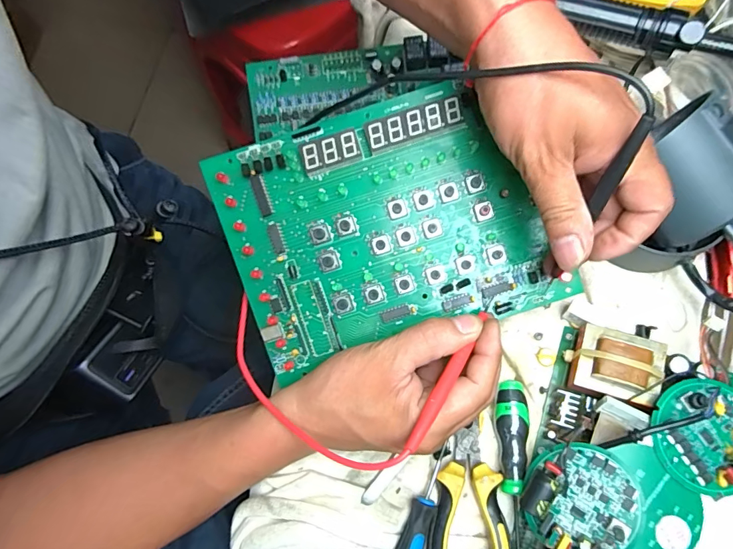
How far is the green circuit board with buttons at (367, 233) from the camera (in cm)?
28.6
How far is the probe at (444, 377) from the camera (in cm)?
26.0
